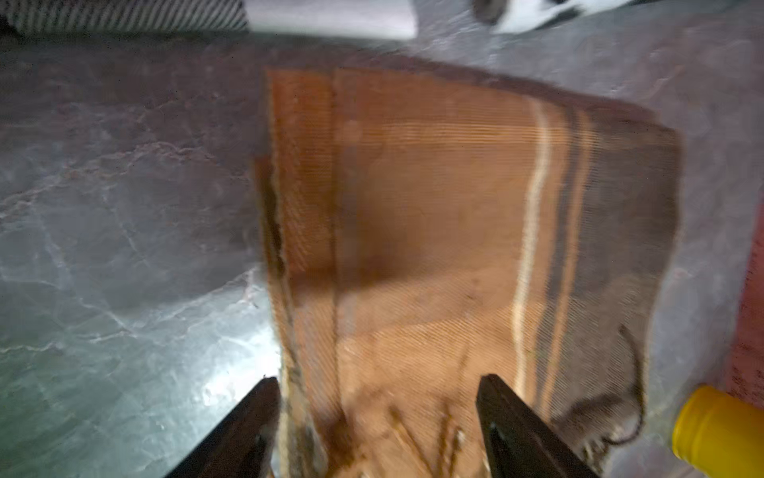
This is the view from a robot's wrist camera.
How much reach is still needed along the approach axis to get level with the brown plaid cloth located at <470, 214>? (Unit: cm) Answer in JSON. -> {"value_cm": 6.1}
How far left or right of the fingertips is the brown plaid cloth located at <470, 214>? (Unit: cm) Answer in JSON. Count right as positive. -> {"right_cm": 4.5}
